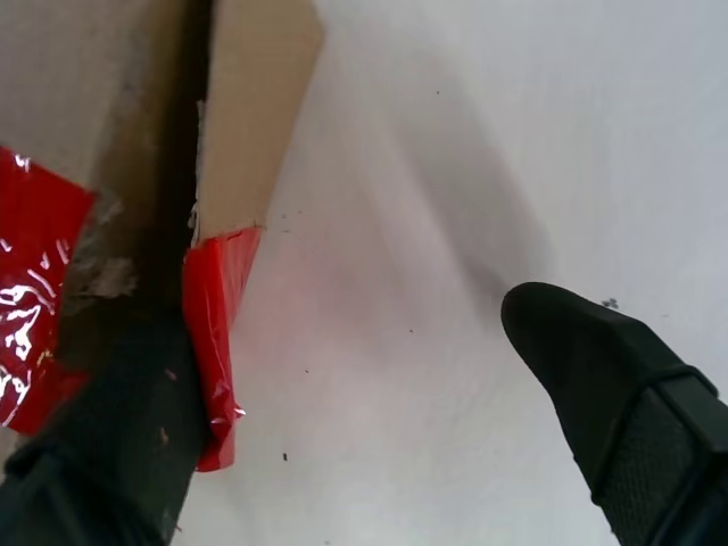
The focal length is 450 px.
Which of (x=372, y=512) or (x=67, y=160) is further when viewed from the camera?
(x=372, y=512)

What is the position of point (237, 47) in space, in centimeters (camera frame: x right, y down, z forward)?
(-1.8, -3.4, 6.8)

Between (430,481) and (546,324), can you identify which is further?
(430,481)

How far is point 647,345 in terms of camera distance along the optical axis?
6.8 cm

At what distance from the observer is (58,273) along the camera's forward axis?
0.232ft

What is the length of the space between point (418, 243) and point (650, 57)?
0.227ft

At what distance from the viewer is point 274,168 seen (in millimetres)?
106

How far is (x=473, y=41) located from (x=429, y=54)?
0.036ft

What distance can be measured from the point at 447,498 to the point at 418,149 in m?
0.10

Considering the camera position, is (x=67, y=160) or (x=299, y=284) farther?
(x=299, y=284)

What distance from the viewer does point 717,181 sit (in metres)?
0.10

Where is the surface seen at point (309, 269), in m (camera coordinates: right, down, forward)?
(-0.013, -0.001, 0.127)

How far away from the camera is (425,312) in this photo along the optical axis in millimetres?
123

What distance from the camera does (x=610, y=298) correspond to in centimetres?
11.1

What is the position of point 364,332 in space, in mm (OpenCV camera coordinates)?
(2, 17, 128)

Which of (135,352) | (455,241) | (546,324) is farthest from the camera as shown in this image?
(455,241)

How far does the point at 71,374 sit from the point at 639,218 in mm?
125

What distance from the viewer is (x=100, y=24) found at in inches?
2.51

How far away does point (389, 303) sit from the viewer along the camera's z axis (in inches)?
4.90

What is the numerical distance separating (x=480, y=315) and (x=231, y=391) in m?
0.07

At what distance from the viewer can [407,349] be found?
0.12m

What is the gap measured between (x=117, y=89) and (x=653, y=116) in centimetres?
11.2

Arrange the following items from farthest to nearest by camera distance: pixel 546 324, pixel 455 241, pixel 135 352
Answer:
pixel 455 241 → pixel 546 324 → pixel 135 352
